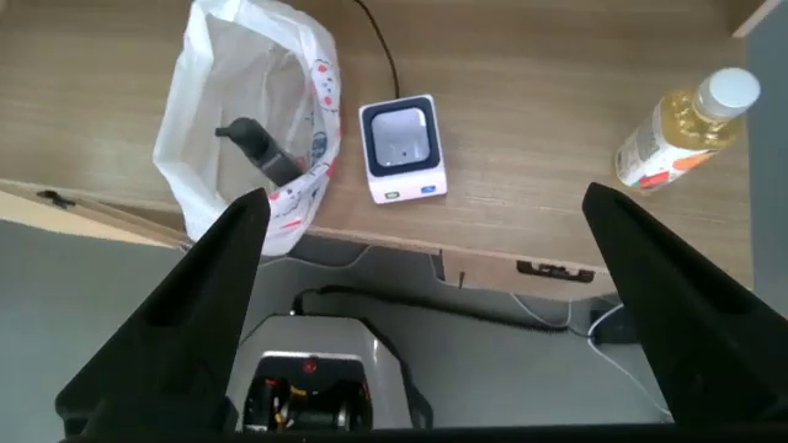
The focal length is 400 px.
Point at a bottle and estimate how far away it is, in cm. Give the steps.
Position in the image: (693, 124)
Opposite edges: (617, 173), (757, 80)
Size in pixels = sqrt((757 - 617)^2 + (173 - 80)^2) = 168 px
True size: about 16.6 cm
Distance = focal length * true size / size in pixels = 400 * 16.6 / 168 = 39.5 cm
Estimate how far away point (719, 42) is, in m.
0.538
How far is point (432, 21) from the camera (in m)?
0.576
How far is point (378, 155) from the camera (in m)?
0.489
